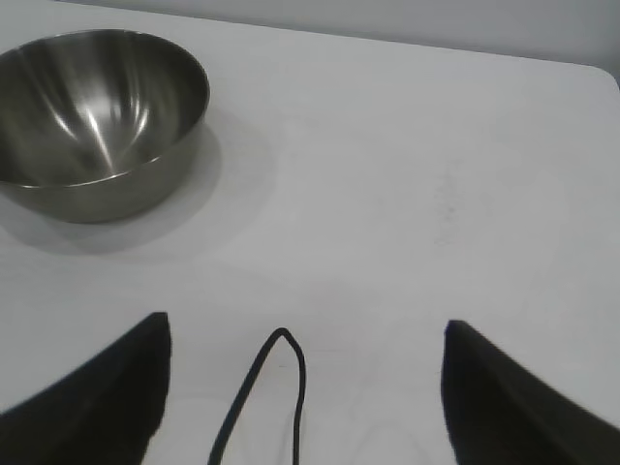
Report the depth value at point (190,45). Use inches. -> Roughly 25.6 in
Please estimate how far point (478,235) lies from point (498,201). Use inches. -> Roughly 2.0 in
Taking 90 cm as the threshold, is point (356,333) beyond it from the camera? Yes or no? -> No
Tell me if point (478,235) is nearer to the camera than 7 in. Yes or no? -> No
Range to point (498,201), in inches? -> Roughly 18.3 in
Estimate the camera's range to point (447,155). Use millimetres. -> Roughly 510 mm
